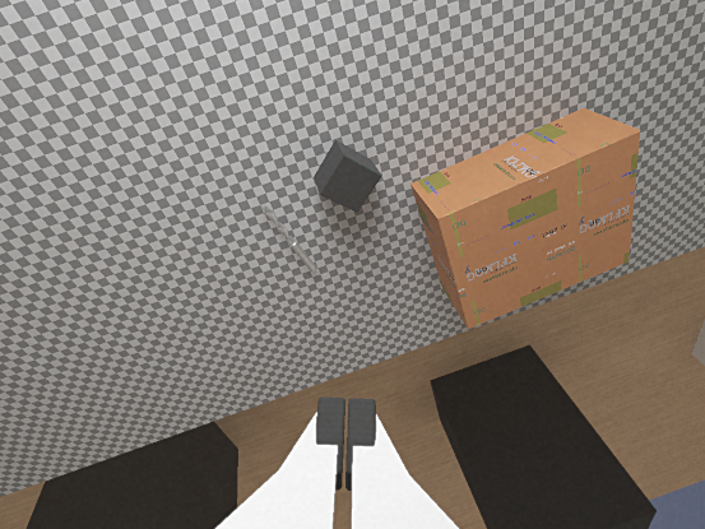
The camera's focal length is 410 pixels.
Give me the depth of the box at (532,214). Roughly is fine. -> About 14 in.
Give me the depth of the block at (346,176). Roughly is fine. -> About 13 in.
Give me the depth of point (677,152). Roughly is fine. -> About 17 in.
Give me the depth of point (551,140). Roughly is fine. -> About 14 in.
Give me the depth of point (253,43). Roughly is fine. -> About 12 in.
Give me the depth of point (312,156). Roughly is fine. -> About 14 in.
